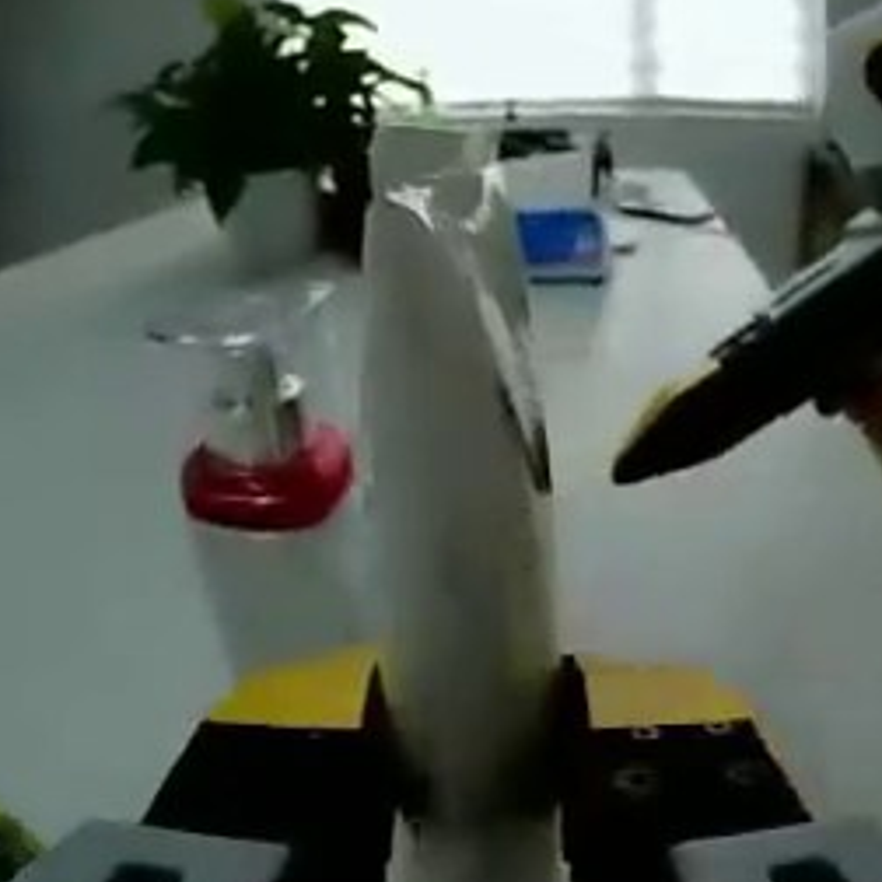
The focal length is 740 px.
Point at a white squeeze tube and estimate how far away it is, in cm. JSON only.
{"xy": [453, 414], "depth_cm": 9.3}
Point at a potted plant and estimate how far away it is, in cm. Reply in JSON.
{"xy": [257, 124], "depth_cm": 85.5}
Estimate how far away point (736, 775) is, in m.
0.071
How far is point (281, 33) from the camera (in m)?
0.894
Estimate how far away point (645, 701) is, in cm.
9.0
